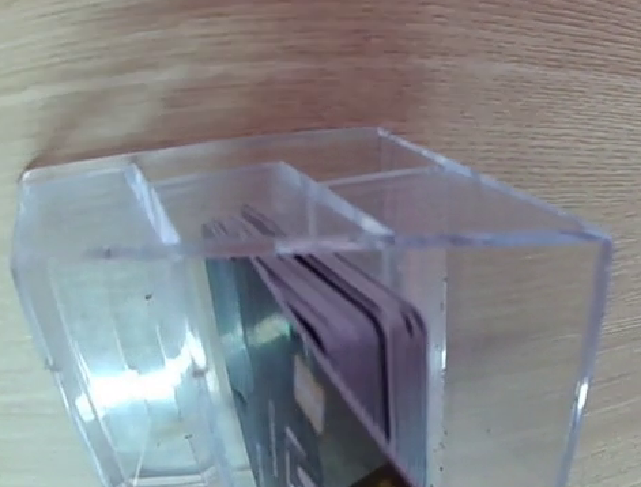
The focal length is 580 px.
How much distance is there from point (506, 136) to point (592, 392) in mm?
100

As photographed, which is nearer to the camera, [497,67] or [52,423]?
[497,67]

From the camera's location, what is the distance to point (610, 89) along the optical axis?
5.30 inches

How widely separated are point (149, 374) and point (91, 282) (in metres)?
0.029

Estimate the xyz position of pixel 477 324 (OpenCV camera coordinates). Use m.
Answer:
(0.044, 0.023, 0.157)

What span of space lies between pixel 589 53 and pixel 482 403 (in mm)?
109

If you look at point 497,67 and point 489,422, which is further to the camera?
point 489,422

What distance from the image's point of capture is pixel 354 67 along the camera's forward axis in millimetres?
127

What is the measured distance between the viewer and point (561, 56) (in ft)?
0.427

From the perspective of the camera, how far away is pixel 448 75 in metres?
0.130

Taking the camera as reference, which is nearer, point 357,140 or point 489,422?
point 357,140

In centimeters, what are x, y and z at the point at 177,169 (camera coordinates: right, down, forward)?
(-3.4, -1.7, 13.2)

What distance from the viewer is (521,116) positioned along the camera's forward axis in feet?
0.446

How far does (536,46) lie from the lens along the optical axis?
12.9cm

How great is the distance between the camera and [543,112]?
136 millimetres

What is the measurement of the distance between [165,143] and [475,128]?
2.96 inches

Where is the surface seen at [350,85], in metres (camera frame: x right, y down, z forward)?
(0.006, -0.036, 0.129)

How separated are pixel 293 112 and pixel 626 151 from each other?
0.303 ft

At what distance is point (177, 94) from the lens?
125mm

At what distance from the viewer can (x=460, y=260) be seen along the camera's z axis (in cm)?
14.9

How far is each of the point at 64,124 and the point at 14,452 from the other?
112mm
